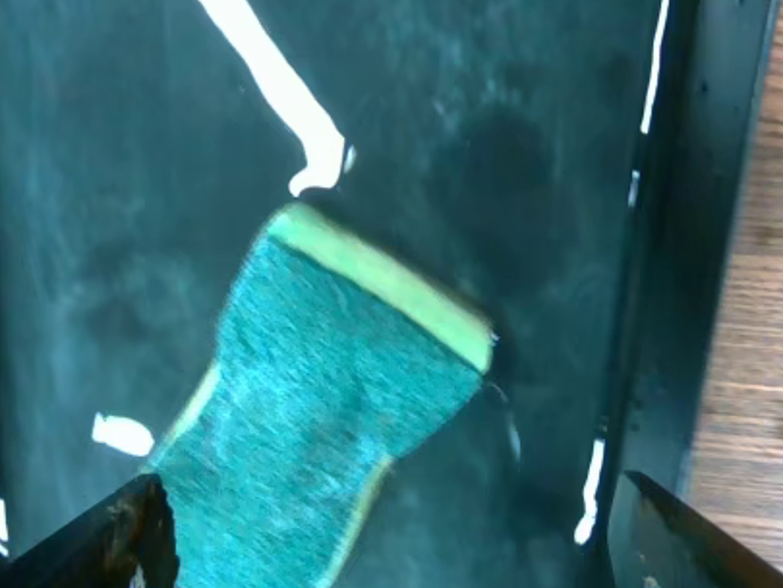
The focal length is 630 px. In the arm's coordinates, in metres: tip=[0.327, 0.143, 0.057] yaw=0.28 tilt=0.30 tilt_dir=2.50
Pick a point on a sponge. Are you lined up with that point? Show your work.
Sponge: pixel (347, 370)
Going straight down, the gripper lands at: (425, 402)
Offset right in the image ≈ -0.017 m
Offset up in the image ≈ 0.007 m
Image right, in the arm's axes = (cos(yaw), sin(yaw)) = (cos(0.28), sin(0.28)) = (0.961, 0.276)
Image up, in the arm's axes = (-sin(yaw), cos(yaw)) = (-0.276, 0.961)
Move = offset right × image right + offset up × image up = -0.017 × (0.961, 0.276) + 0.007 × (-0.276, 0.961) = (-0.018, 0.002) m
Target = tip + move = (0.327, 0.143) + (-0.018, 0.002) = (0.309, 0.145) m
Length of the move = √((-0.018)² + 0.002²) = 0.018 m
Lined up (within 0.02 m)? 0.018 < 0.02, so yes
